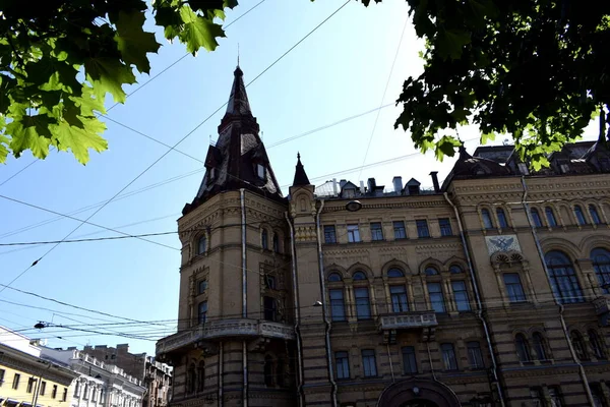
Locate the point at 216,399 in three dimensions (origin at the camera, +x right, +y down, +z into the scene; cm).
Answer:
(-506, 1114, 2705)

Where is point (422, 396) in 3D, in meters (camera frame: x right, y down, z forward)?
(6.92, 11.35, 27.98)

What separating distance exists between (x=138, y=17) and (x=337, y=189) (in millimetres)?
37028

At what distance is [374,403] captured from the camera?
28.0 meters

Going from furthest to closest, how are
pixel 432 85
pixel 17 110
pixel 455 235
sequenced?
pixel 455 235
pixel 432 85
pixel 17 110

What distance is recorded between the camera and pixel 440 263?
1277 inches

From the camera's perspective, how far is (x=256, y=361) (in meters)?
28.5

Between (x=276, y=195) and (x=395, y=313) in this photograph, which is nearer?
(x=395, y=313)

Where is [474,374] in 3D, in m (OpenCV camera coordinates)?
(10.28, 10.40, 28.84)

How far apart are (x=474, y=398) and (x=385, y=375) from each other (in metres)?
5.21

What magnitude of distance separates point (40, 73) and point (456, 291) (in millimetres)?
31406

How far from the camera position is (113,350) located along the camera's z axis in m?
72.1

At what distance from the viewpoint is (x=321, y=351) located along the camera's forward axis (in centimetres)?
2914

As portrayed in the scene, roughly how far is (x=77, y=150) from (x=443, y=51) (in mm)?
3591

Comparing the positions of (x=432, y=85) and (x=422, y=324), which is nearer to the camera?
(x=432, y=85)

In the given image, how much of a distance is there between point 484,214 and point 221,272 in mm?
18713

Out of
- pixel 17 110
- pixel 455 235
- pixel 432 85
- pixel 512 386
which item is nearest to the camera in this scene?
pixel 17 110

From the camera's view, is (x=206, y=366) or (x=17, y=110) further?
(x=206, y=366)

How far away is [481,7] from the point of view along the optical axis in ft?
13.4

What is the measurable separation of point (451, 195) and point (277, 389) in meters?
18.0

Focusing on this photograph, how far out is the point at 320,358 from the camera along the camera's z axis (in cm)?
2894

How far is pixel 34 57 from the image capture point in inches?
166

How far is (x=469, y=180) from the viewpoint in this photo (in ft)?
111
